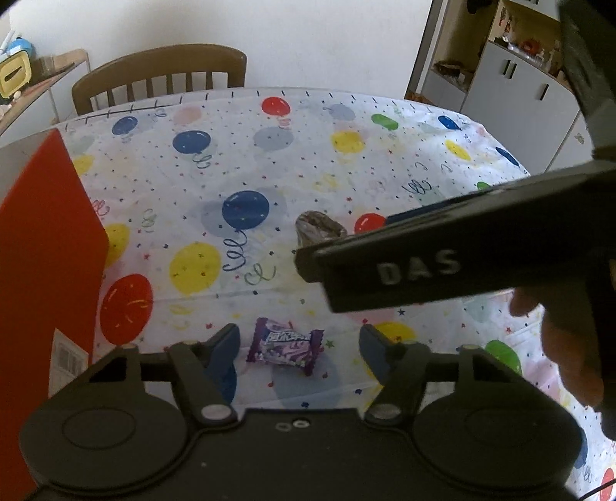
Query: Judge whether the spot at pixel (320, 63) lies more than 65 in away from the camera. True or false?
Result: False
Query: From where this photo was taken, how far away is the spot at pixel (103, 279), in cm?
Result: 17.1
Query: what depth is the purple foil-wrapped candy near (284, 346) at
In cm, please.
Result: 15.8
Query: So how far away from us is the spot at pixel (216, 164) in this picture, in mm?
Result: 257
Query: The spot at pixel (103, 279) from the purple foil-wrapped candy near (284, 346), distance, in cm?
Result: 13.9
